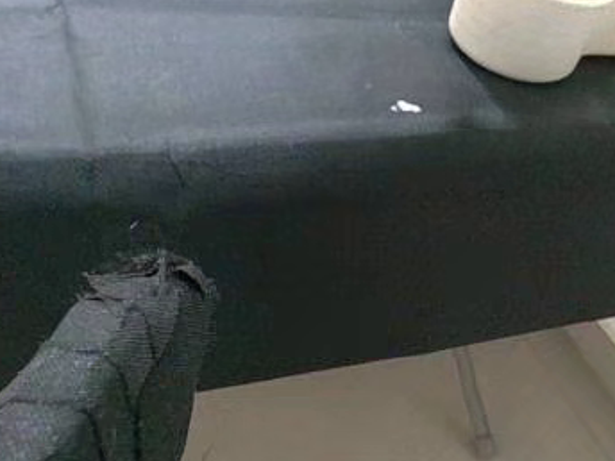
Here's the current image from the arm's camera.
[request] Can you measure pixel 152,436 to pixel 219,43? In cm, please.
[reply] About 18.3 cm
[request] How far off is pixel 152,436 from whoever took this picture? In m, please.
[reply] About 0.083 m
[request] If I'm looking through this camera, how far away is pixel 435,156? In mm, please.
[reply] About 230 mm
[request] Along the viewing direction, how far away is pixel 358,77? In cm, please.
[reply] About 24.7 cm
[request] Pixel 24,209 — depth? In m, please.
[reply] About 0.198 m
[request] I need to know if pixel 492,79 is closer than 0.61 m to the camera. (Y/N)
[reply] Y
